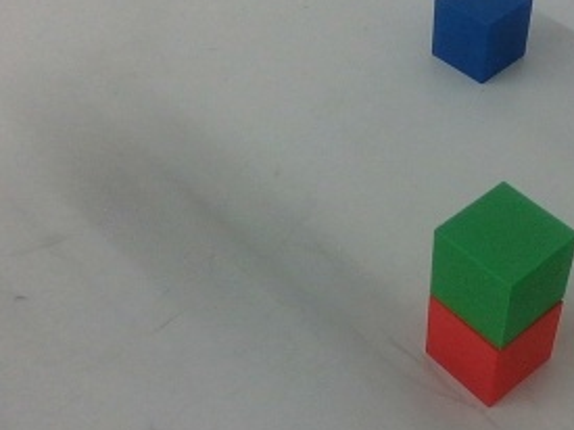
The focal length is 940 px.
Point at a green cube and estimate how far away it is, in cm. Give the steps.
Pixel: (504, 253)
Opposite edges: (459, 315), (541, 209)
Apparent span = √((541 − 459)² + (315 − 209)²) = 134 px
Real span ≈ 6.6 cm
Depth = focal length × real span / apparent span = 940 × 6.6 / 134 = 46.3 cm
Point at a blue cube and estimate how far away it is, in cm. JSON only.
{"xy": [481, 38], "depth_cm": 66.1}
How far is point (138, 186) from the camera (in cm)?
60.0
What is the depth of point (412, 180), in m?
0.616
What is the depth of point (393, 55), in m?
0.707
